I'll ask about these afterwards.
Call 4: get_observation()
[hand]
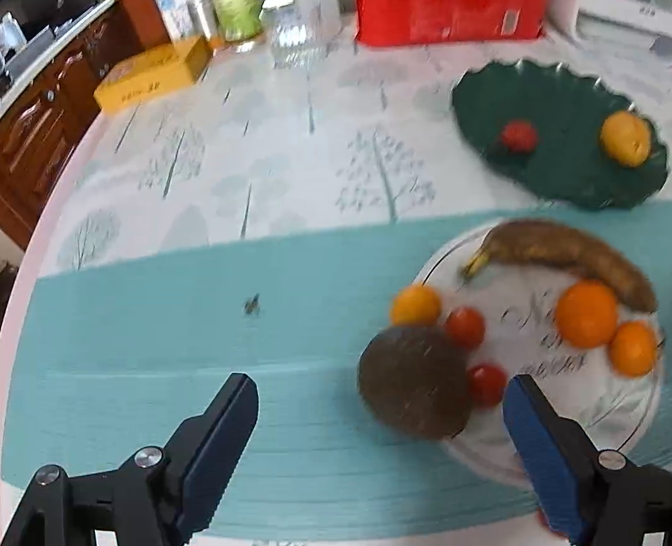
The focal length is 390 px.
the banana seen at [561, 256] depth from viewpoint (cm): 23.8
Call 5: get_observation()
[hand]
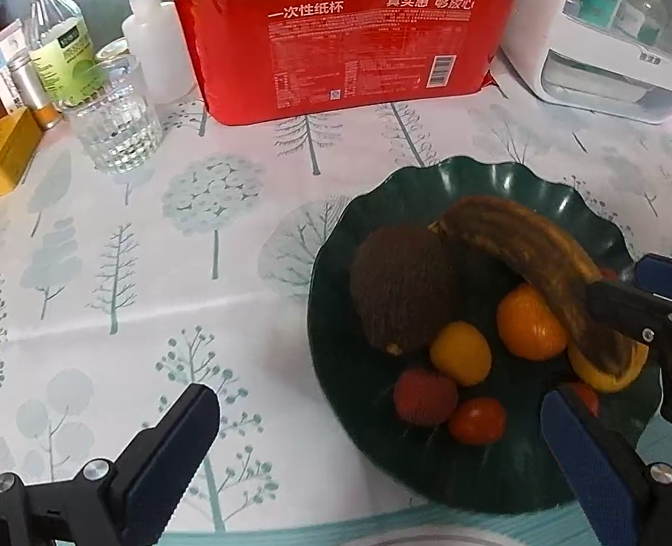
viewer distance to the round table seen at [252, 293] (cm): 24.9
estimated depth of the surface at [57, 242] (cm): 27.8
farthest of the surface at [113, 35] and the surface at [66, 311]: surface at [113, 35]
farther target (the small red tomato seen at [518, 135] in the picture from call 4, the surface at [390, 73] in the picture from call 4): surface at [390, 73] in the picture from call 4
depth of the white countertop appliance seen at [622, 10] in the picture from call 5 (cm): 24.8
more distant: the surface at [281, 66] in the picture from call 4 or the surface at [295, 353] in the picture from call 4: surface at [281, 66] in the picture from call 4
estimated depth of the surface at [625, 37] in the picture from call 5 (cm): 24.6
